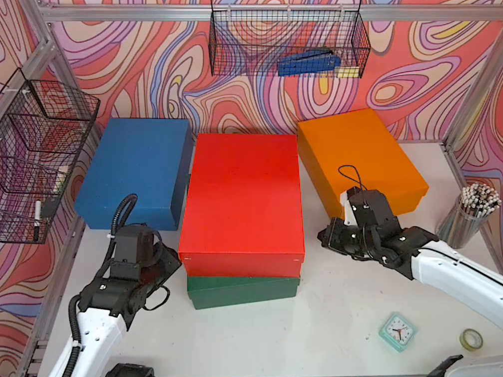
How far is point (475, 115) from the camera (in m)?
1.136
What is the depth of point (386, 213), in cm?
66.0
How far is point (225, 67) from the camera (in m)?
1.059
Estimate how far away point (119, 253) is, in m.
0.604
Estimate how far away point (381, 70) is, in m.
1.057
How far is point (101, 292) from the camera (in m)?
0.558
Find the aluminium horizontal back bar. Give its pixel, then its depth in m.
(500, 14), 0.917 m
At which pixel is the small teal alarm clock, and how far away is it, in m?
(395, 331), 0.825 m
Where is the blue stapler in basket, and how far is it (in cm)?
(317, 60), 87.8 cm
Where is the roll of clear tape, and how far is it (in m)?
(470, 340), 0.831 m
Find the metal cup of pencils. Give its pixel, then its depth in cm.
(477, 201), 85.5 cm
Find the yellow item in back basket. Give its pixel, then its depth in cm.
(343, 72), 85.9 cm
